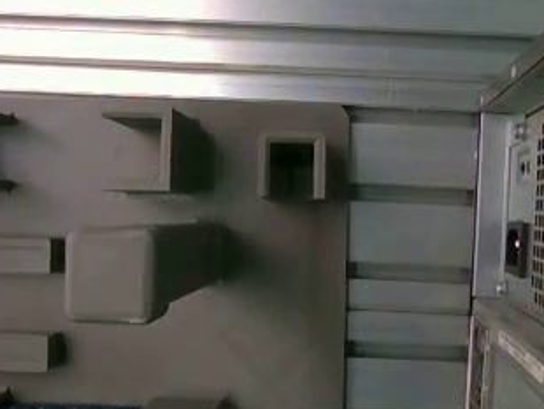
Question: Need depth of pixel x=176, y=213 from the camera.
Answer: I'd estimate 14.0 in.

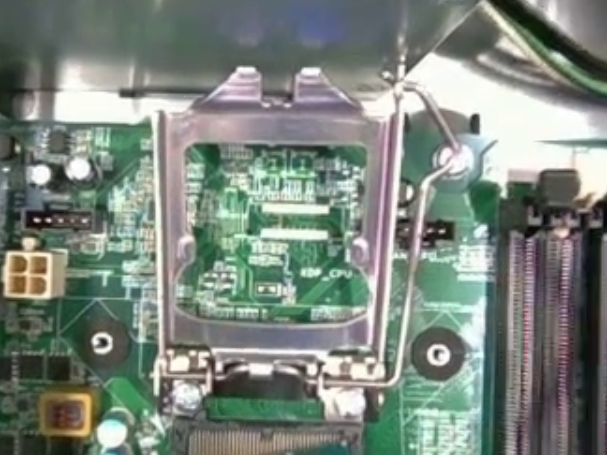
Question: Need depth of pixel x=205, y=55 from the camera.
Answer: I'd estimate 5.4 in.

